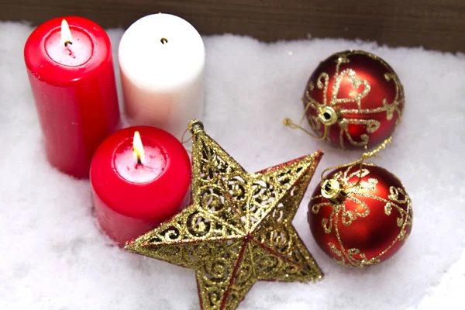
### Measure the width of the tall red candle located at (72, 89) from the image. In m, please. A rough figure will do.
I'd put it at 0.05 m.

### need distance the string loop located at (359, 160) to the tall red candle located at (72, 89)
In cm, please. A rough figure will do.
My estimate is 20 cm.

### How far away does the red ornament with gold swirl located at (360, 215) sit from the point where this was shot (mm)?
Estimated at 653 mm.

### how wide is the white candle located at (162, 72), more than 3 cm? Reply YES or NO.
YES

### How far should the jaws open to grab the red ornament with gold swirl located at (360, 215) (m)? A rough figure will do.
roughly 0.07 m

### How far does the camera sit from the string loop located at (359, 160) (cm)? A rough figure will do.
67 cm, roughly.

